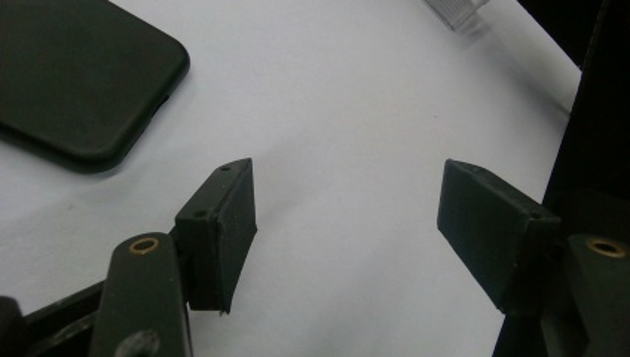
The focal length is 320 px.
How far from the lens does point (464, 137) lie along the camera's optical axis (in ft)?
0.839

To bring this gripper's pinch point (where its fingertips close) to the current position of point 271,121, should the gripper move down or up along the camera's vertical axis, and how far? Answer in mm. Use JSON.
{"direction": "up", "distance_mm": 33}

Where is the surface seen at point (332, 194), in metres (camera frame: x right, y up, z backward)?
(0.009, -0.008, -0.173)

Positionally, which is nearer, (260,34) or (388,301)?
(388,301)

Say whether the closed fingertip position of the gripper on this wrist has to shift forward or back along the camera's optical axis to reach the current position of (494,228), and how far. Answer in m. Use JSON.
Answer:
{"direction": "back", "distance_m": 0.030}

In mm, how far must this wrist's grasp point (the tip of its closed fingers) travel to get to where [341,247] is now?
60

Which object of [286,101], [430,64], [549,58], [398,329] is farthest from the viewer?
[549,58]

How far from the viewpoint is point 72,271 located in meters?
0.109

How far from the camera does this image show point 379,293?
0.531 feet

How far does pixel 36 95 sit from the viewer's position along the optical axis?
4.62 inches

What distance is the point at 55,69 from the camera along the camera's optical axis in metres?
0.124

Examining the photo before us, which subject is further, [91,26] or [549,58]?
[549,58]

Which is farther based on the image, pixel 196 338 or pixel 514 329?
pixel 514 329

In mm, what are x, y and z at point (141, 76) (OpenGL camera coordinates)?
(-75, 44, -140)

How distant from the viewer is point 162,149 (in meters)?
0.141

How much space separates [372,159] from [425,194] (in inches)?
1.70

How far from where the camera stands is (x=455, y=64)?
0.298 metres

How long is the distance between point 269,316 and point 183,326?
0.090 metres

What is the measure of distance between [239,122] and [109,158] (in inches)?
2.44

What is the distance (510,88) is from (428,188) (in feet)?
0.667

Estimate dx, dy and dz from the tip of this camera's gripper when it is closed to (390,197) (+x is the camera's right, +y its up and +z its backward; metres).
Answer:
(0.035, -0.009, -0.080)

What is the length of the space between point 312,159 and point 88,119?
0.334 feet

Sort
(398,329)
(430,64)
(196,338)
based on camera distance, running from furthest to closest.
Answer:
(430,64), (398,329), (196,338)

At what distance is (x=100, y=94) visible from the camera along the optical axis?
128mm

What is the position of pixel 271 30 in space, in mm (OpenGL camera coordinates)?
(-28, 93, -203)

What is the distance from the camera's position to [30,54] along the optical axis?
0.399ft
